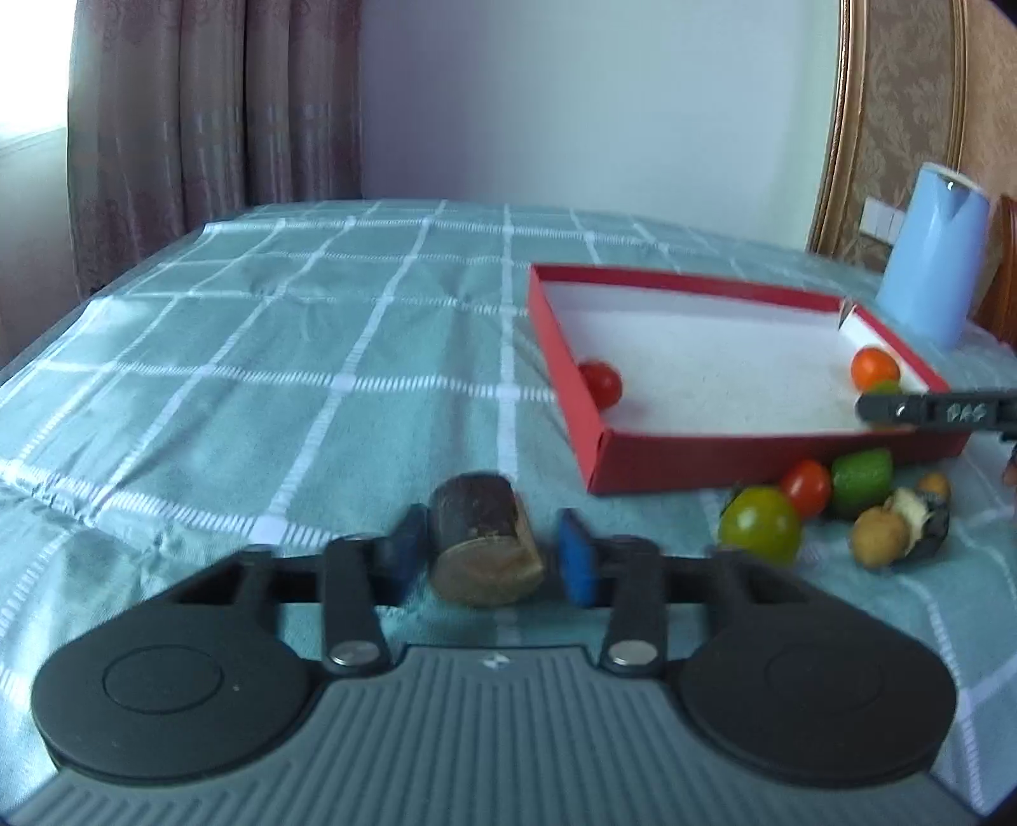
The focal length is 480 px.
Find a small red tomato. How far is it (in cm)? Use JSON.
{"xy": [602, 380], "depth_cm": 22.8}
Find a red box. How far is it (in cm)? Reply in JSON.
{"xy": [736, 374], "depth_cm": 28.1}
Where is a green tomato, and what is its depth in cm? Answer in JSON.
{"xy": [761, 523], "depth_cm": 15.0}
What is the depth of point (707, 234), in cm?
62.9
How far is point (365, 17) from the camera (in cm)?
94.1
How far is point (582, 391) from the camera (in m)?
0.199
